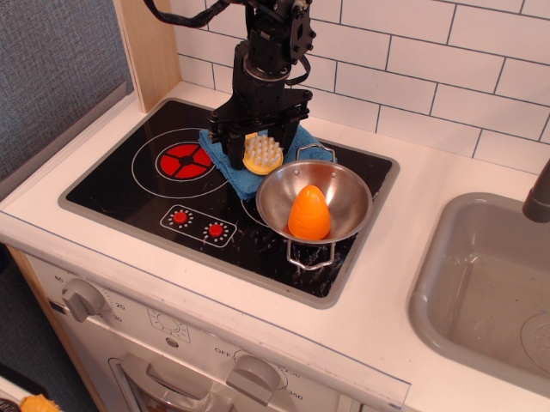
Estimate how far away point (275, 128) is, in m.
0.516
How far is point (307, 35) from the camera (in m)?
0.416
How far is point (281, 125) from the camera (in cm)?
50.2
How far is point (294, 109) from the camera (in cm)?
48.6
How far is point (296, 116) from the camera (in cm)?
48.5
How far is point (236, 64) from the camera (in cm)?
45.6
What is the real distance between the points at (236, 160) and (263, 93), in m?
0.076
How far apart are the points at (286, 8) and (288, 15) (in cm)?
1.0
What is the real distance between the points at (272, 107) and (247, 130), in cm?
3.4
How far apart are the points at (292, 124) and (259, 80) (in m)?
0.074
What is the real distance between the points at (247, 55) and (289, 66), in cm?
3.6
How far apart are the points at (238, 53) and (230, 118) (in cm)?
5.5
